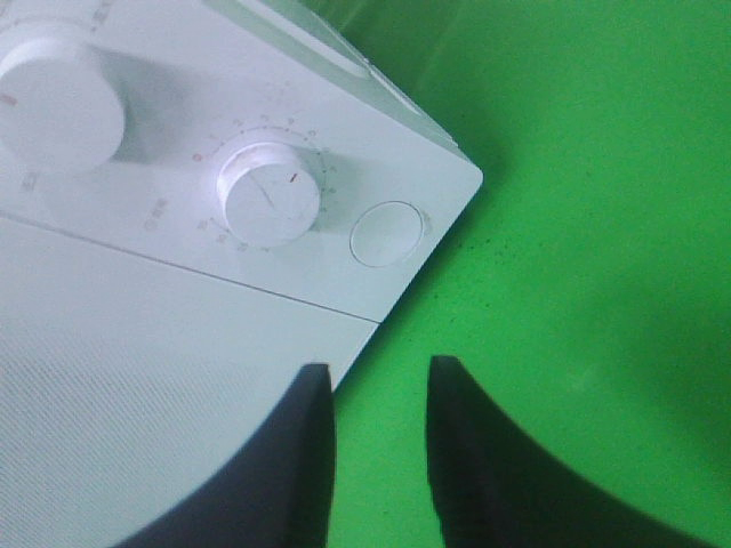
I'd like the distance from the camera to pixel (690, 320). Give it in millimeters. 182 millimeters.
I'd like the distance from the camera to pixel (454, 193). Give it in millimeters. 252 millimeters.
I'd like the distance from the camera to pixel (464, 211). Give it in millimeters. 281 millimeters.
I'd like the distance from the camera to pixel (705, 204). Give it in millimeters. 191 millimeters.
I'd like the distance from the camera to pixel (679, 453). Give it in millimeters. 170 millimeters.
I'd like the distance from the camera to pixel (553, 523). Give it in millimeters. 65 millimeters.
